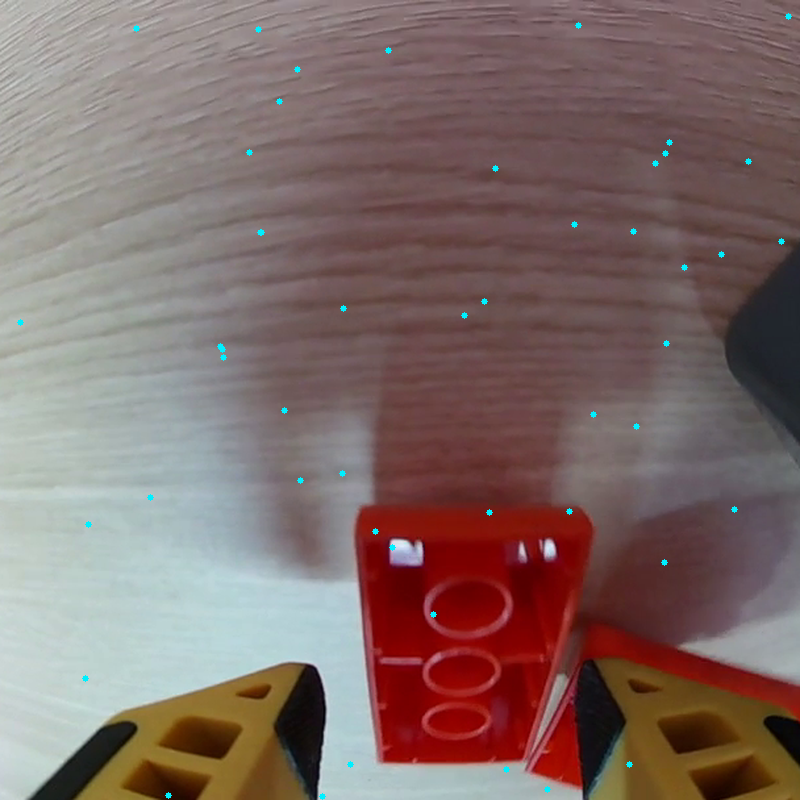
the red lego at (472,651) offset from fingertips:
Right 0.2 cm / up 1.4 cm / back 0.2 cm.
